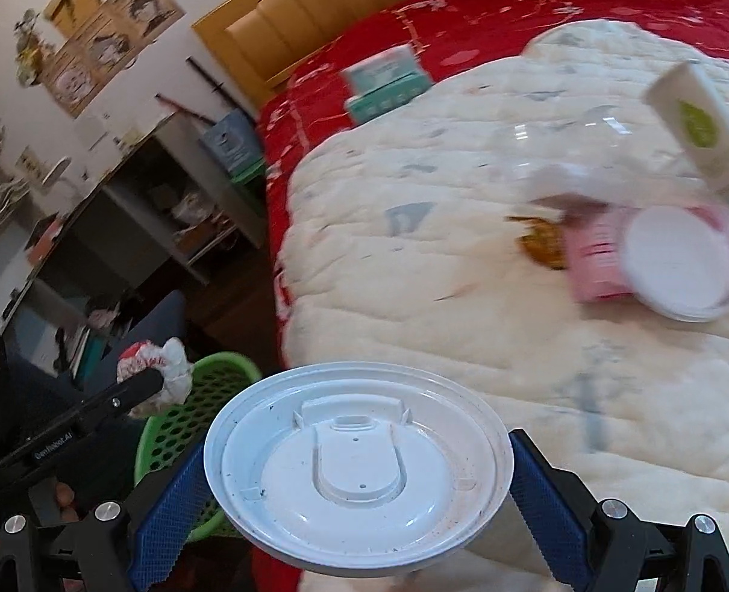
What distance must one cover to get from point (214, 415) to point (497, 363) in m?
0.511

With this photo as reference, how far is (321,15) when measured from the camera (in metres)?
1.375

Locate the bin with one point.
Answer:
[190, 405]

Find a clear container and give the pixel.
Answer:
(564,163)

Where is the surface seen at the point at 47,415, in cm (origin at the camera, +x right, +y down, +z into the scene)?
(-45.3, 15.6, 36.3)

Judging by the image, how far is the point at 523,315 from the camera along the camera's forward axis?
20.1cm

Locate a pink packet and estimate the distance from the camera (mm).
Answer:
[593,255], 181 mm

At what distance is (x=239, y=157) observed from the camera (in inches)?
66.01

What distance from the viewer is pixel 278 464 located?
9.6 centimetres

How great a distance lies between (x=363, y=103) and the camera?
1.944 ft

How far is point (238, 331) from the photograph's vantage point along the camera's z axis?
1386mm

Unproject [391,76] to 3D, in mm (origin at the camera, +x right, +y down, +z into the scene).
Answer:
(49, -385, 567)

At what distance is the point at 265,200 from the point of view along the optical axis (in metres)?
1.855

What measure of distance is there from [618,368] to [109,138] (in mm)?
2269

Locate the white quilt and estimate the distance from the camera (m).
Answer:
(539, 357), 0.178 m

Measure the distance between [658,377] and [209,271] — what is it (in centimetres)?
190.9

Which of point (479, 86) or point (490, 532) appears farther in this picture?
point (479, 86)

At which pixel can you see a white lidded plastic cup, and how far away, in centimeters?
(358, 465), 9.5 centimeters

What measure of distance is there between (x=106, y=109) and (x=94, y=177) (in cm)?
41.4

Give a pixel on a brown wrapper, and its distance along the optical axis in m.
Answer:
(539, 239), 0.217 m

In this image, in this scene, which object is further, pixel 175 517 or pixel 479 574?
pixel 479 574

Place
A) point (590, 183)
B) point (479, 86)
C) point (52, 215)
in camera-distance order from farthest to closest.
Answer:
point (52, 215) → point (479, 86) → point (590, 183)

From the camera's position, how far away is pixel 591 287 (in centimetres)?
17.4
